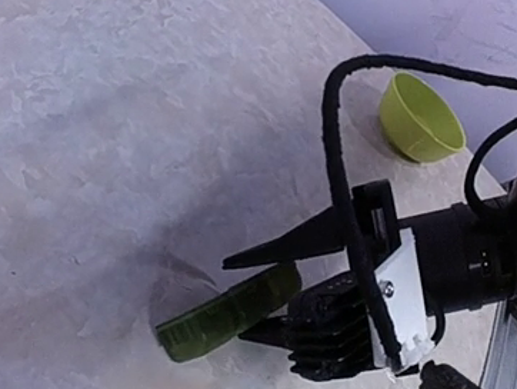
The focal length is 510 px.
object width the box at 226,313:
2.5 cm
